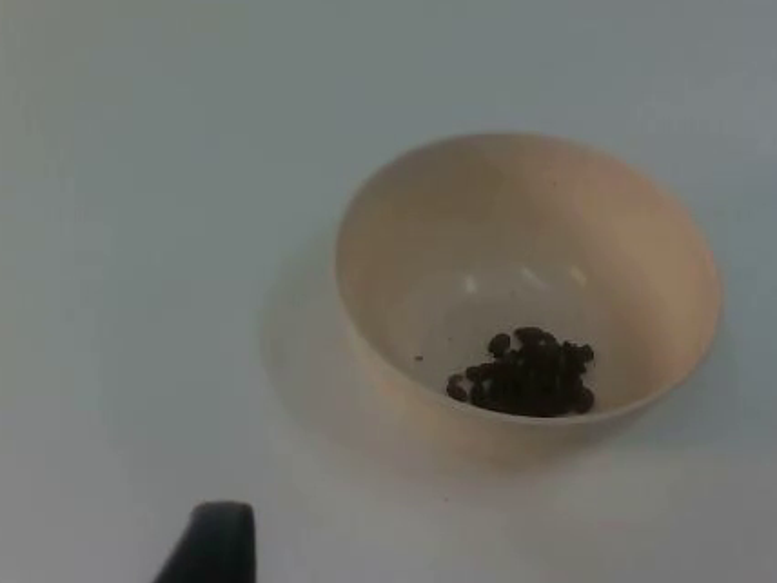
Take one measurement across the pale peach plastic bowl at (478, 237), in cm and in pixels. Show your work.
Real span ~ 14.4 cm
Edge pixels: (338, 280), (717, 280)
Span in pixels = 717 - 338 = 379 px
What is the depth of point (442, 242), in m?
0.497
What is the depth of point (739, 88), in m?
0.595
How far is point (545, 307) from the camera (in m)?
0.499
